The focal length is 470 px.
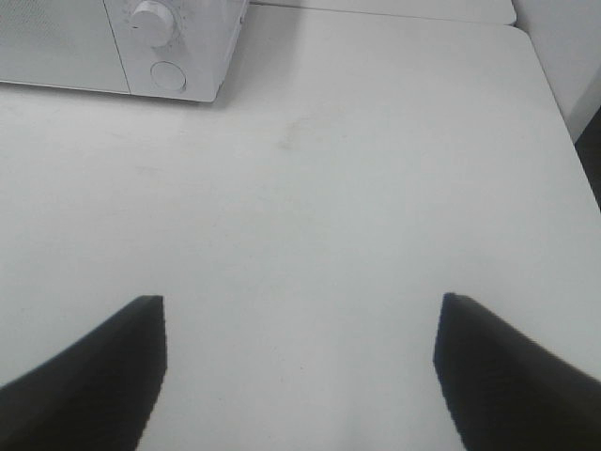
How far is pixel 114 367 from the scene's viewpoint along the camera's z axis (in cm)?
8.9

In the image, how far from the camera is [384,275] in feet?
1.337

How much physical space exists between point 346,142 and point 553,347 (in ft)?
0.895

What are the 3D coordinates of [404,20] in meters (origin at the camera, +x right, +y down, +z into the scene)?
(0.150, -0.272, 0.685)

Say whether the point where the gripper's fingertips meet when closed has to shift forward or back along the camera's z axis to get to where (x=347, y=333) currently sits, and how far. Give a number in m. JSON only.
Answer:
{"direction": "forward", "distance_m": 0.252}

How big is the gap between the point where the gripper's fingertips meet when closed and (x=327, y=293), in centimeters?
27.7

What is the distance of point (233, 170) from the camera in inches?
18.73

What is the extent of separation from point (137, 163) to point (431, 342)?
32.5 centimetres

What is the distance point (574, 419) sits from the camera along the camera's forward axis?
6.7 centimetres

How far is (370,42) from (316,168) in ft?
0.836

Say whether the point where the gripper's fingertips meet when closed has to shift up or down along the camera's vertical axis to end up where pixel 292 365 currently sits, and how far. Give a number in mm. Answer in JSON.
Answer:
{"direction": "down", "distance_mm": 88}

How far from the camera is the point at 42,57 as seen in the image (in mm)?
492

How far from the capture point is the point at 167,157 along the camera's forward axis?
0.484 meters

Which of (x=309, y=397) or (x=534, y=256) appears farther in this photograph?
(x=534, y=256)

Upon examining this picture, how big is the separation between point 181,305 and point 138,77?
0.259 meters

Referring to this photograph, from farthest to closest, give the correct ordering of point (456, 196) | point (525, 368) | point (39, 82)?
point (39, 82), point (456, 196), point (525, 368)

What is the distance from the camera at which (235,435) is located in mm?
323

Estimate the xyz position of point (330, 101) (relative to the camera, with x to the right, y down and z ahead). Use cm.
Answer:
(3.4, -12.5, 55.5)

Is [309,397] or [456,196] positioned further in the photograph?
[456,196]

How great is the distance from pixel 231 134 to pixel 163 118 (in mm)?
79

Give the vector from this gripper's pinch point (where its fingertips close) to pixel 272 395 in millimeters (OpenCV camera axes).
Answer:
(-21, 104, 220)

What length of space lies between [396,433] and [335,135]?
0.995 ft

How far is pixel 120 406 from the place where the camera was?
3.67 inches

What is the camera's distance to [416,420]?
1.102ft

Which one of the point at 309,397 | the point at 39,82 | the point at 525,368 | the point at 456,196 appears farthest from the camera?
the point at 39,82

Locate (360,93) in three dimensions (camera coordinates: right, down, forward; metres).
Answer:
(0.072, -0.138, 0.569)
